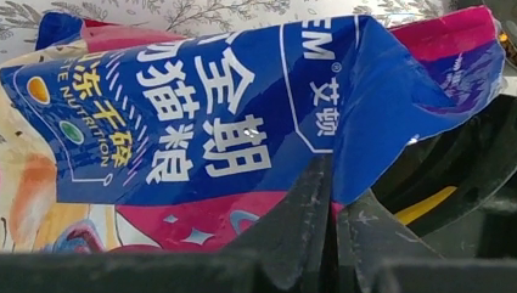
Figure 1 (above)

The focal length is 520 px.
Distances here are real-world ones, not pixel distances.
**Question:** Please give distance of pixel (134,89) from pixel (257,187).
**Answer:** around 6.0 centimeters

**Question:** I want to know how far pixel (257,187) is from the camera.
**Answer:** around 16.8 centimeters

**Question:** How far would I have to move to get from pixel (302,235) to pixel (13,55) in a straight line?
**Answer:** around 32.6 centimeters

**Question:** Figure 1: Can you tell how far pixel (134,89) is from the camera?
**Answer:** around 19.3 centimeters

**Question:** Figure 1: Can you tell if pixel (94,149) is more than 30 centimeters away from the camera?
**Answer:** no

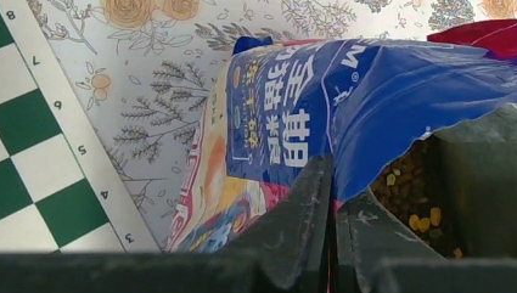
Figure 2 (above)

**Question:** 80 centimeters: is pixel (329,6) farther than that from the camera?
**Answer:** no

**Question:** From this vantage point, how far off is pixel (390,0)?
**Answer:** around 47.5 centimeters

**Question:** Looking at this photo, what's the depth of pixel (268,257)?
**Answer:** around 8.2 centimeters

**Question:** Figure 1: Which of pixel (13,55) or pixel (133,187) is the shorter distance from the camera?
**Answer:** pixel (133,187)

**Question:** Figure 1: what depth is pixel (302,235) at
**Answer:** around 9.0 centimeters

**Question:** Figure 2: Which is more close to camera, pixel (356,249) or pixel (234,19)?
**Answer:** pixel (356,249)

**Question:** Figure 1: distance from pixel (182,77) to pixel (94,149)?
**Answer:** around 5.5 centimeters

